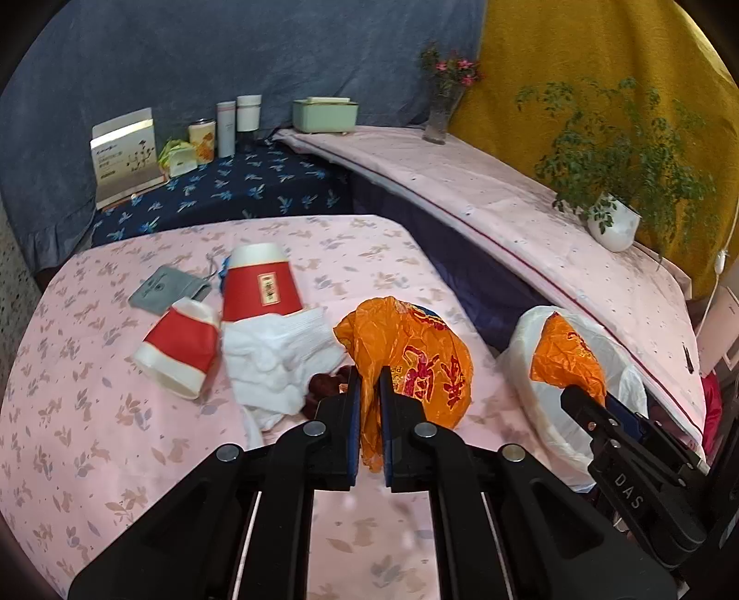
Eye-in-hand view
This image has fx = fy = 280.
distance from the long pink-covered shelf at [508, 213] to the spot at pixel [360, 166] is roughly 35.5 cm
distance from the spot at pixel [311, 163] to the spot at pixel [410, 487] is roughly 85.4 cm
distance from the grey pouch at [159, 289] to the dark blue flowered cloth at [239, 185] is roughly 41.7 cm
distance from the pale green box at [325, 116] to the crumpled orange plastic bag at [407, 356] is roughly 86.9 cm
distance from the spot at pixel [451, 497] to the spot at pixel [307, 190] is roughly 75.8 cm
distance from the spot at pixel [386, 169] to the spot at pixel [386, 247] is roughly 26.6 cm
